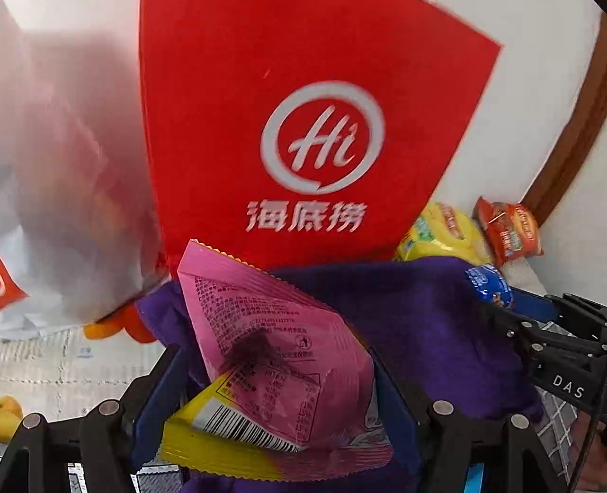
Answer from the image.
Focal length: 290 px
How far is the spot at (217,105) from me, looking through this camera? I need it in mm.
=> Approximately 144 mm.
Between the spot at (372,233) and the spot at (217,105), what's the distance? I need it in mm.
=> Around 172 mm, point to point.
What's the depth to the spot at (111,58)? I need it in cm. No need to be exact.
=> Maybe 16 cm.
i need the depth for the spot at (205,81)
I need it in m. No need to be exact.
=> The spot at (205,81) sits about 0.13 m away.
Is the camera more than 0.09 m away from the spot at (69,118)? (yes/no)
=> yes
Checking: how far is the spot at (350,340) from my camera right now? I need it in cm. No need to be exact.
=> I'd estimate 10 cm.
